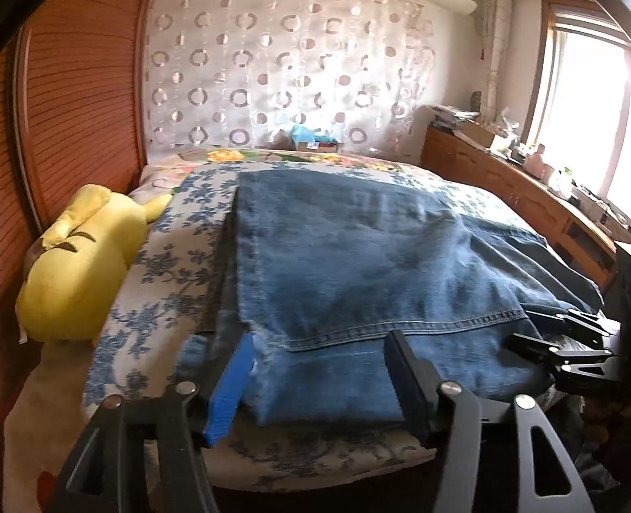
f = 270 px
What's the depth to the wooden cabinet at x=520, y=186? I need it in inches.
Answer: Approximately 47.9 in.
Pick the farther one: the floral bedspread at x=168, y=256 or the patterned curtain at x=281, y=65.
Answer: The patterned curtain is further away.
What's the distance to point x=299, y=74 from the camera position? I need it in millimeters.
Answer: 1608 mm from the camera.
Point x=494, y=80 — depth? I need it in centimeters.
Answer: Approximately 141.1 cm.
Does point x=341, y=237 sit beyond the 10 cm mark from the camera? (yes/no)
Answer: yes
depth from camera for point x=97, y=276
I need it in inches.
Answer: Roughly 12.8 in from the viewpoint.
